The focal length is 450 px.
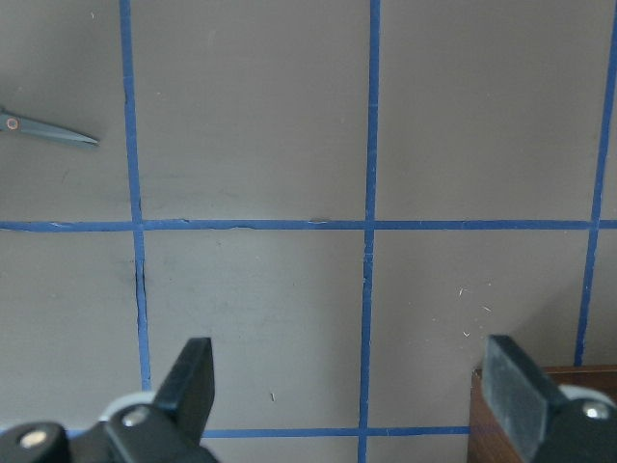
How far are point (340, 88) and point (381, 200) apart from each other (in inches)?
4.65

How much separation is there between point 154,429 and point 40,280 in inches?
17.82

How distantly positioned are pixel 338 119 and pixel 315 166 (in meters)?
0.052

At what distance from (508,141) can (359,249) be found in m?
0.186

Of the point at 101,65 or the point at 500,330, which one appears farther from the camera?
the point at 500,330

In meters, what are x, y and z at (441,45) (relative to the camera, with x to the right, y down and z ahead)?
(0.121, -0.179, 0.437)

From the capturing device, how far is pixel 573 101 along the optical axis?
45.0cm

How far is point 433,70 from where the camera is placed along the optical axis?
44.1cm

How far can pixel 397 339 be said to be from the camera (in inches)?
19.26

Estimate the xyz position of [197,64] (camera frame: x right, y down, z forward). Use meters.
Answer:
(-0.115, -0.160, 0.433)

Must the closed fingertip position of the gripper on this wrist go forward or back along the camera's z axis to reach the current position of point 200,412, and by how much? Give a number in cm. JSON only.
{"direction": "back", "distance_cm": 3.3}

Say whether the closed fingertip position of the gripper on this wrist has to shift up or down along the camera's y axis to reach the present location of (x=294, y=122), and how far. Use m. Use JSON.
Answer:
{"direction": "up", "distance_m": 0.145}

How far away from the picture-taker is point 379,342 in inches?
19.26

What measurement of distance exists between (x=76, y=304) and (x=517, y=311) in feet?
1.538

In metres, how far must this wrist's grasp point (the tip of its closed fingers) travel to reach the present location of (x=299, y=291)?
0.319

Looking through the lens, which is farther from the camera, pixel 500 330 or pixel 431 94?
pixel 500 330

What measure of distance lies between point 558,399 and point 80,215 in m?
0.461

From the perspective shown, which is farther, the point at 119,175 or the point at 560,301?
the point at 560,301

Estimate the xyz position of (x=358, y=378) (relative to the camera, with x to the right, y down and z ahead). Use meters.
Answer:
(0.046, 0.163, 0.496)

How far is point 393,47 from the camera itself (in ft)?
1.431

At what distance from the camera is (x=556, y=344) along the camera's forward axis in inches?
19.53

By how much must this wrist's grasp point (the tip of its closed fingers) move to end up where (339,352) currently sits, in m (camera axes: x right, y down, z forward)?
(0.014, 0.094, 0.331)

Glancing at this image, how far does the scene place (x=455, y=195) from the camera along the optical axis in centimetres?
46.3

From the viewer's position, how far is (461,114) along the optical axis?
1.474ft

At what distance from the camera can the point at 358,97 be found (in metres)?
0.443
